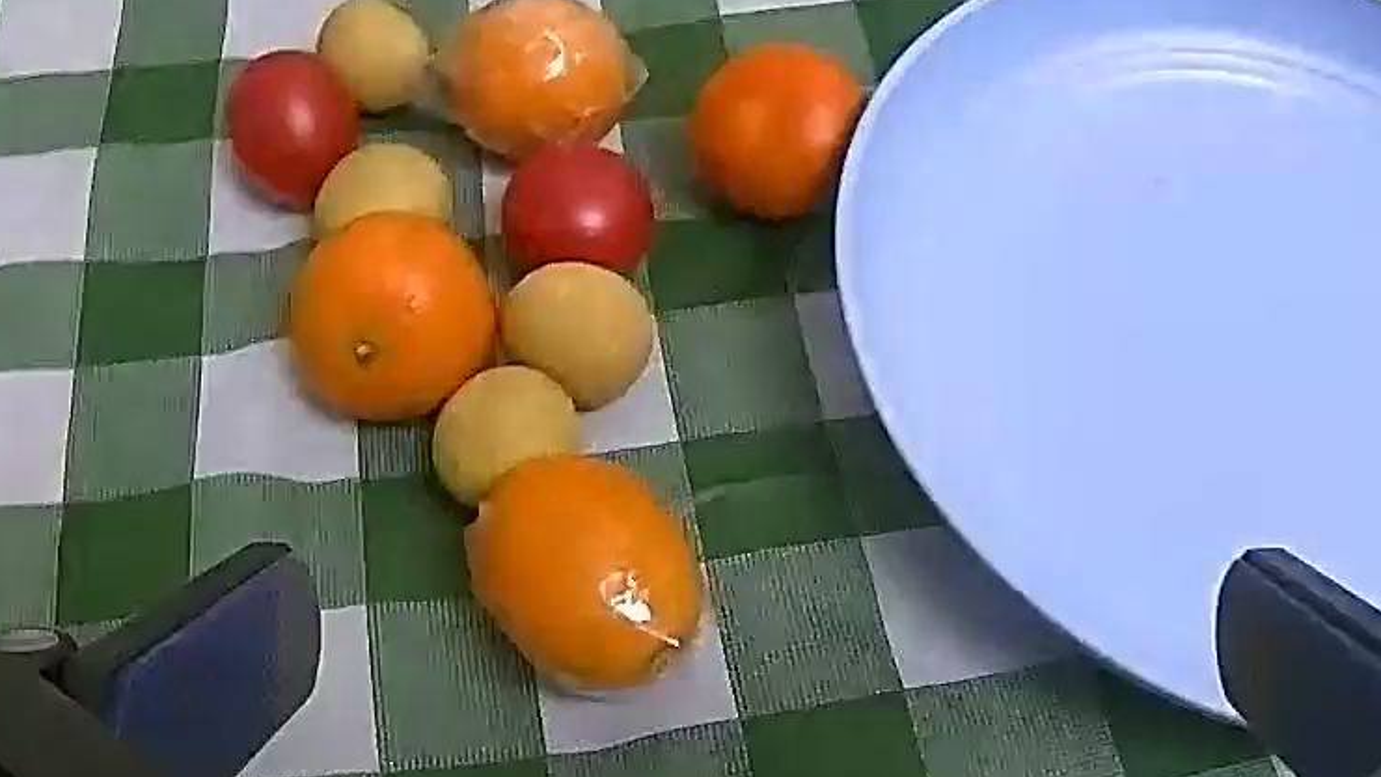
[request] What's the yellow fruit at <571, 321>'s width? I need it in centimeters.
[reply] 2.9 centimeters wide.
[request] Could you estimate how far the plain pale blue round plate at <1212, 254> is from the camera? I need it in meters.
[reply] The plain pale blue round plate at <1212, 254> sits about 0.292 meters away.
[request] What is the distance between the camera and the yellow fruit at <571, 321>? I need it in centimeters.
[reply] Around 25.4 centimeters.
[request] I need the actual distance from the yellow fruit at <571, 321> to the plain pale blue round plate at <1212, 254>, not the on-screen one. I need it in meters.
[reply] 0.138 meters or so.
